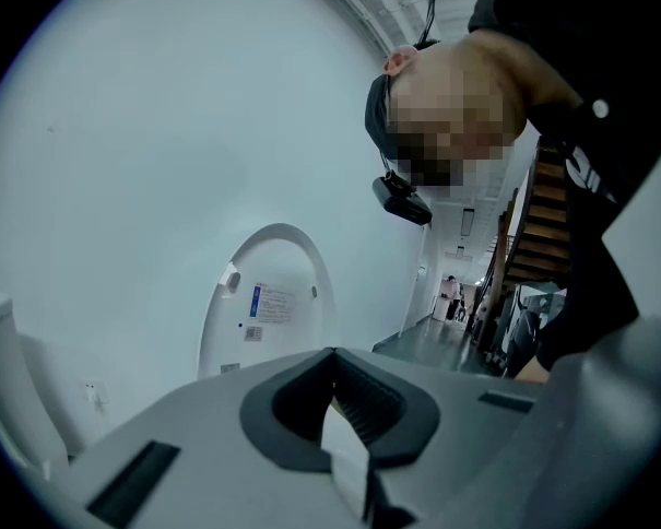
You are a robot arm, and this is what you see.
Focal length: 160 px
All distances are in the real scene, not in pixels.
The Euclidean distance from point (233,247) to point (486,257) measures 243.5 inches.
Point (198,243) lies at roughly 12.2 inches from the camera.
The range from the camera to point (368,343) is 46.5 inches.
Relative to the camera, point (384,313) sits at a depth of 52.2 inches.
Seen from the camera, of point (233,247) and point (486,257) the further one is point (486,257).
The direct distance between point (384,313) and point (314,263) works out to 40.2 inches.
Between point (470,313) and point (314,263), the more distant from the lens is point (470,313).
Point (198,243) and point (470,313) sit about 209.0 inches from each other.
